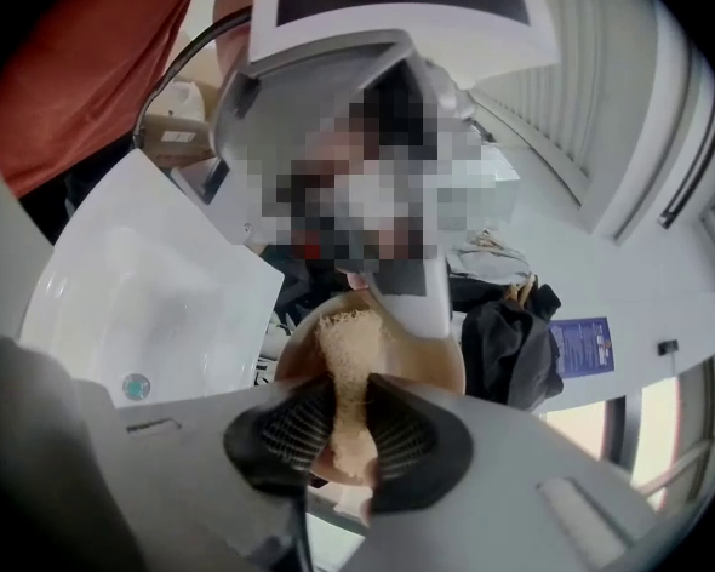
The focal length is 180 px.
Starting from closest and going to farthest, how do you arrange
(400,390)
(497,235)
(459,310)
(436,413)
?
(436,413) → (400,390) → (459,310) → (497,235)

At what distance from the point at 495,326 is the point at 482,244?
430mm

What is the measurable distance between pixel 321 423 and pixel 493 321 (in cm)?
50.5

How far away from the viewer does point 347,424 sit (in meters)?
0.099

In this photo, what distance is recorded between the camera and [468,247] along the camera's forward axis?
0.701m

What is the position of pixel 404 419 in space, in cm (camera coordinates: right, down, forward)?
(2.2, 6.2, 7.2)

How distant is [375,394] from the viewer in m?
0.097

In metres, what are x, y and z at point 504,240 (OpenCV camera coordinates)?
(0.654, -0.199, 0.665)

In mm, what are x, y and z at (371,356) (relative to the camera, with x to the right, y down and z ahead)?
(8, 40, 99)

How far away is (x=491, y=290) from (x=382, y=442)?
2.011 feet

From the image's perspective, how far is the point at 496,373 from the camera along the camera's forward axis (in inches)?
15.08

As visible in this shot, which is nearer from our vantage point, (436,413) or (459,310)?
(436,413)

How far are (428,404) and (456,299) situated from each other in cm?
55.8

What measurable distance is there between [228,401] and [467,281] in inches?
25.74

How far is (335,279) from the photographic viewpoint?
768mm

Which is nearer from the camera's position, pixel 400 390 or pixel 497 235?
pixel 400 390

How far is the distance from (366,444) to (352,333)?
0.080 meters

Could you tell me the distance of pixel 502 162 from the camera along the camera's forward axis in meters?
0.822

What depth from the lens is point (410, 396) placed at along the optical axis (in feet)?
0.247

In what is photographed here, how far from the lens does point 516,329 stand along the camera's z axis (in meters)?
0.373

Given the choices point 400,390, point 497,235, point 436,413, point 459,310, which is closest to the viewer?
point 436,413

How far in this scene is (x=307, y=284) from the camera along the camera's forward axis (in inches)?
33.32

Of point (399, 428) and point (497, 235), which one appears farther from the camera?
point (497, 235)
